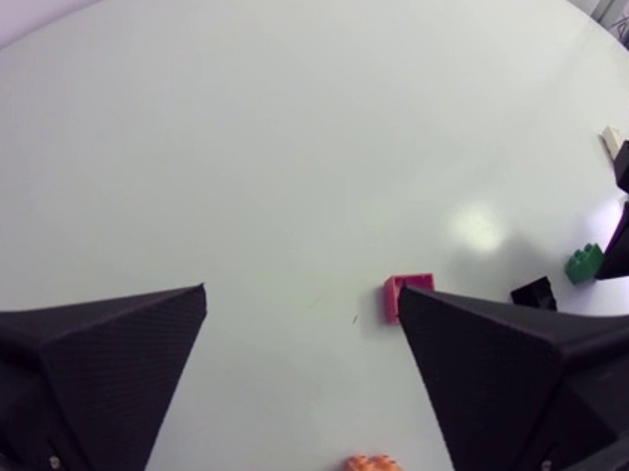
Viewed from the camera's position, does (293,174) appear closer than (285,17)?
Yes

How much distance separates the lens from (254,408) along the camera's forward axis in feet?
0.680

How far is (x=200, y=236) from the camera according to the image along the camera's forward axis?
248 mm

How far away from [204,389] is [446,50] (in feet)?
1.465

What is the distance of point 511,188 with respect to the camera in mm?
293

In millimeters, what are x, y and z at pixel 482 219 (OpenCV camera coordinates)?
(149, -11, 277)

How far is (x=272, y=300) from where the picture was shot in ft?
0.776

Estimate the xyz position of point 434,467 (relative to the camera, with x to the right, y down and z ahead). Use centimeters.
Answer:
(9.0, 17.3, 19.9)

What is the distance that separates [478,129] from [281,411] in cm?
31.8

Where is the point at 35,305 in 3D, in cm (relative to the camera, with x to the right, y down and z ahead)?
(-23.0, 6.5, 20.9)

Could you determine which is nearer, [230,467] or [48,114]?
[230,467]

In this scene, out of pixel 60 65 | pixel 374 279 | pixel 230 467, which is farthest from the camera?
pixel 60 65

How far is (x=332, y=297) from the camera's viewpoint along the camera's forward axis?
0.241 meters

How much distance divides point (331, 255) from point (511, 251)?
0.163 meters

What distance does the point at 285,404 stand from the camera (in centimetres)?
21.1

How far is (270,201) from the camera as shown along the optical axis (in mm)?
264

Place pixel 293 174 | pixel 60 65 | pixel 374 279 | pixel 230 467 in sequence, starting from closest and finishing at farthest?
pixel 230 467 < pixel 374 279 < pixel 293 174 < pixel 60 65

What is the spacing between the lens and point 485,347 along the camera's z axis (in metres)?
0.068

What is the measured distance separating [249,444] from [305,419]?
0.138 feet

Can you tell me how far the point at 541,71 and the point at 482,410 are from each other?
1.713 feet

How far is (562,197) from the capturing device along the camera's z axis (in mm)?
298

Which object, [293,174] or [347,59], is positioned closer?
[293,174]

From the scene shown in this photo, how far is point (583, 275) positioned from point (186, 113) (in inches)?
16.07
